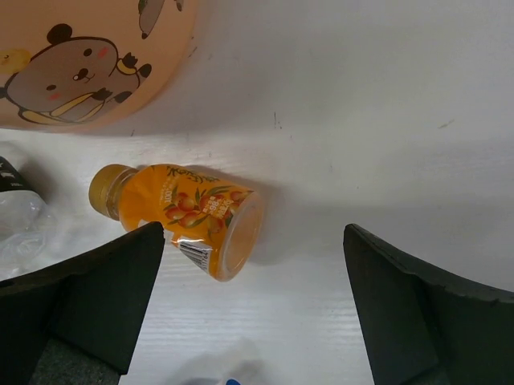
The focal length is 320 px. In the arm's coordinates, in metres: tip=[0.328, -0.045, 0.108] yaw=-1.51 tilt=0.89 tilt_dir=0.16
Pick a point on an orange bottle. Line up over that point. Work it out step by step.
Orange bottle: pixel (210, 216)
Going straight down, the gripper lands at: (273, 216)
Offset right in the image ~ -0.029 m
Offset up in the image ~ 0.004 m
Image right, in the arm's axes = (cos(yaw), sin(yaw)) = (cos(-1.51), sin(-1.51)) = (0.061, -0.998)
Image up, in the arm's axes = (-sin(yaw), cos(yaw)) = (0.998, 0.061)
Move = offset right * image right + offset up * image up = -0.029 * (0.061, -0.998) + 0.004 * (0.998, 0.061) = (0.002, 0.029) m
New position = tip + move = (0.328, -0.045) + (0.002, 0.029) = (0.330, -0.016) m
Distance to move = sqrt(0.002**2 + 0.029**2) = 0.029 m
Already lined up (within 0.02 m)? 0.029 >= 0.02, so no
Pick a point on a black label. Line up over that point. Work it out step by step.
Black label: pixel (11, 180)
Going straight down, the gripper lands at: (273, 216)
Offset right in the image ~ -0.192 m
Offset up in the image ~ 0.027 m
Image right, in the arm's axes = (cos(yaw), sin(yaw)) = (cos(-1.51), sin(-1.51)) = (0.061, -0.998)
Image up, in the arm's axes = (-sin(yaw), cos(yaw)) = (0.998, 0.061)
Move = offset right * image right + offset up * image up = -0.192 * (0.061, -0.998) + 0.027 * (0.998, 0.061) = (0.015, 0.193) m
New position = tip + move = (0.328, -0.045) + (0.015, 0.193) = (0.343, 0.148) m
Distance to move = sqrt(0.015**2 + 0.193**2) = 0.194 m
Already lined up (within 0.02 m)? 0.194 >= 0.02, so no
